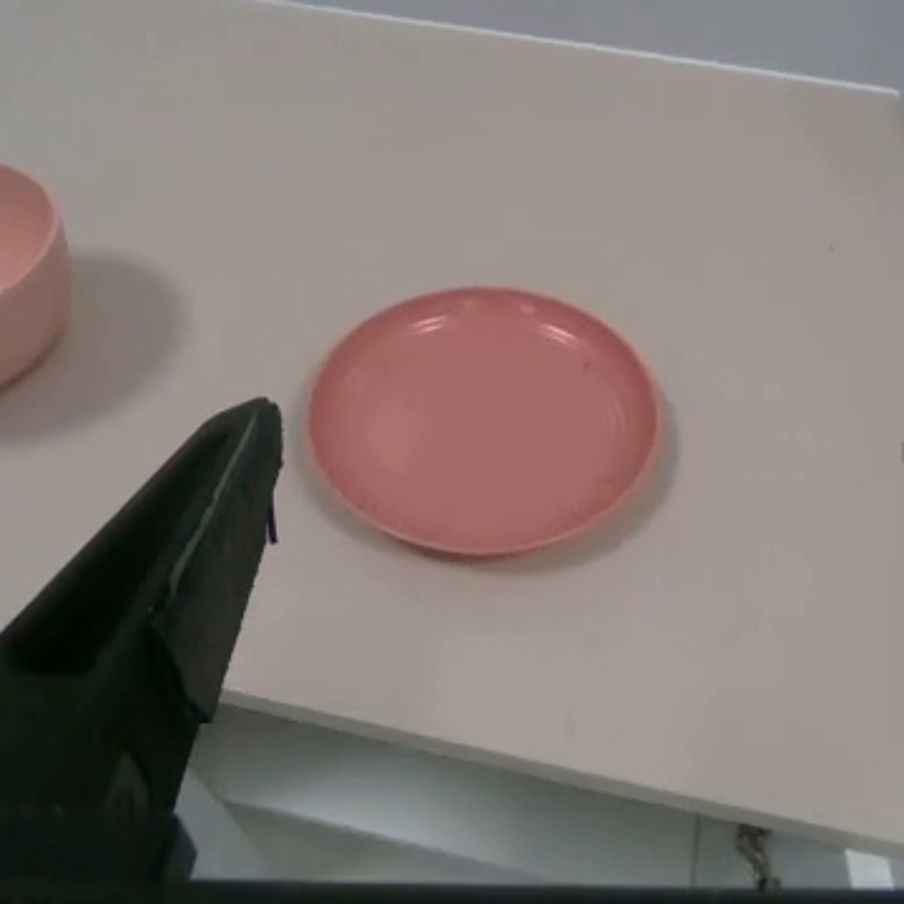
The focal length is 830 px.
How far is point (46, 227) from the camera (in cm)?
43.0
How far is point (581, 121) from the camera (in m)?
0.65
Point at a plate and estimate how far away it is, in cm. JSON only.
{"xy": [480, 418], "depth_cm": 45.4}
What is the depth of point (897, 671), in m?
0.37
